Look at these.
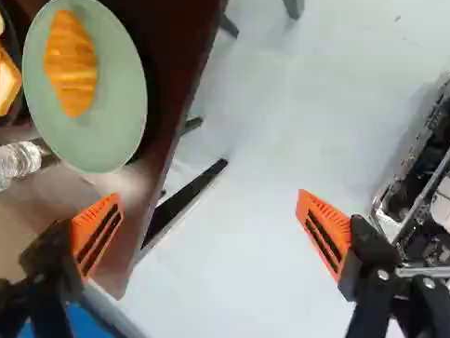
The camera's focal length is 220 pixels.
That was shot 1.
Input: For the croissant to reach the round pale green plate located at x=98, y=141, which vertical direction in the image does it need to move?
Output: Down
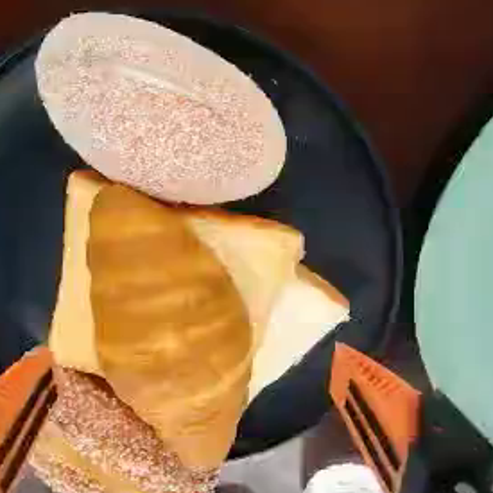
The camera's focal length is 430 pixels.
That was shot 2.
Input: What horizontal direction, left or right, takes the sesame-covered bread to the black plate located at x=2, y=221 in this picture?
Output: Left
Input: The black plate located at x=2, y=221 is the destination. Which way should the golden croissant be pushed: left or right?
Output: Left
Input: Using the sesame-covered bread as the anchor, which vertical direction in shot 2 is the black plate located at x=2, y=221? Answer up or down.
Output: Up
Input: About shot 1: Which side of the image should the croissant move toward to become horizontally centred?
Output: Right
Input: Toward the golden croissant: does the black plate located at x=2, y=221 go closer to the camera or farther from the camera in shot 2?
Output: Closer
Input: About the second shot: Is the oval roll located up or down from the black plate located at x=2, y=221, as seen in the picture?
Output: Up
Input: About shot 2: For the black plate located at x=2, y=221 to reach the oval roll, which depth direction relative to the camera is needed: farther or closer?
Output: Closer
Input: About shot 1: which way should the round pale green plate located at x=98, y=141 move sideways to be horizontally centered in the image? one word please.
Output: Right
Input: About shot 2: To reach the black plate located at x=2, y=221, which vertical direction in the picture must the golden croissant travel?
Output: Up
